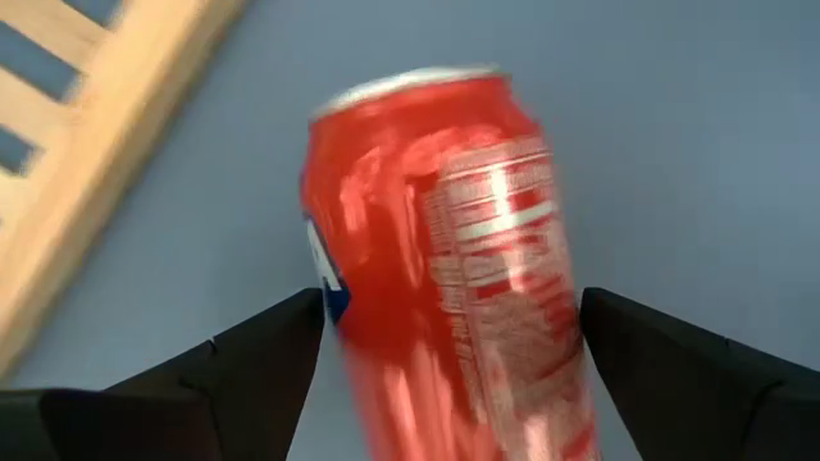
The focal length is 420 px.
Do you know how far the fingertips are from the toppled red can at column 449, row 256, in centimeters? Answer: Measured from the fingertips, the toppled red can at column 449, row 256 is 3.1 cm away.
